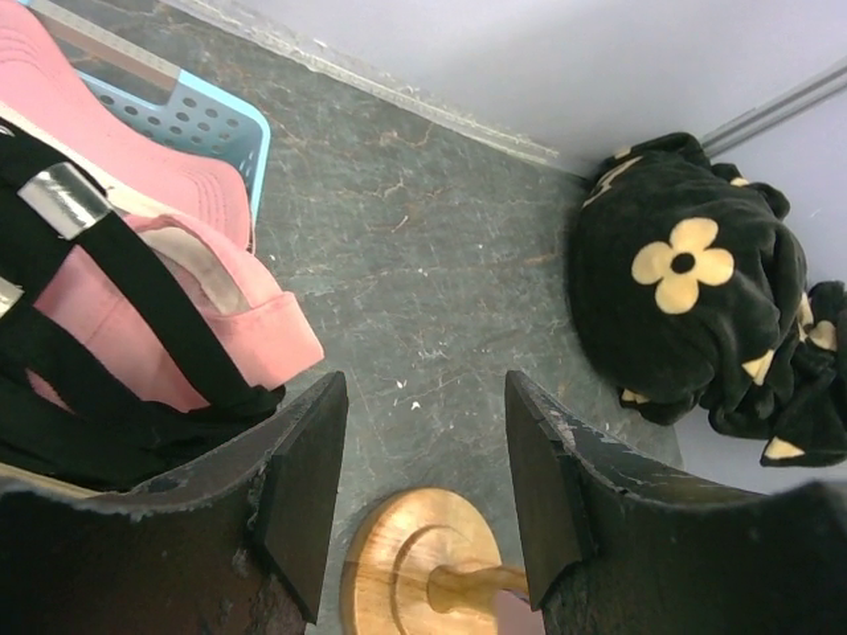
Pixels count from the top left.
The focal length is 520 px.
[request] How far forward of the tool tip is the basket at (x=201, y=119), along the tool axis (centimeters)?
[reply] Approx. 25.8 centimeters
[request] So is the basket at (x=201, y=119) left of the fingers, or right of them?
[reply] Left
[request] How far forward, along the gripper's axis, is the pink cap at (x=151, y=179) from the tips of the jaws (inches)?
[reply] Approx. 7.7 inches
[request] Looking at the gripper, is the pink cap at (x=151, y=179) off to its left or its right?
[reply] Left
